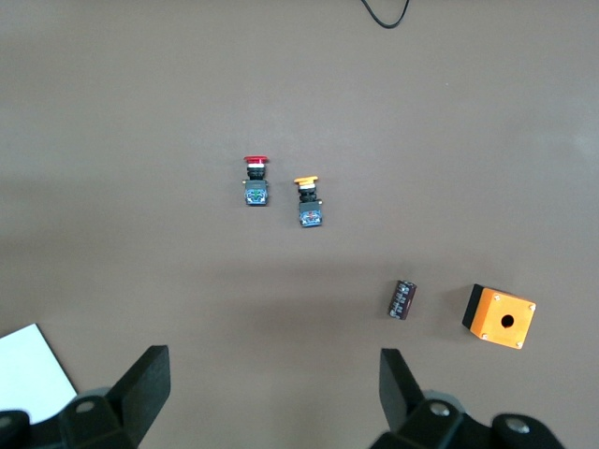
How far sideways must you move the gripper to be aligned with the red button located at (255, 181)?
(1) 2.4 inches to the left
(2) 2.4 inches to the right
(1)
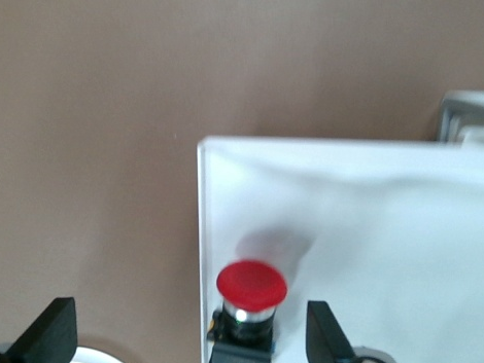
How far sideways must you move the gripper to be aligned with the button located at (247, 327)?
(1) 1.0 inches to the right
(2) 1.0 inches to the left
(1)
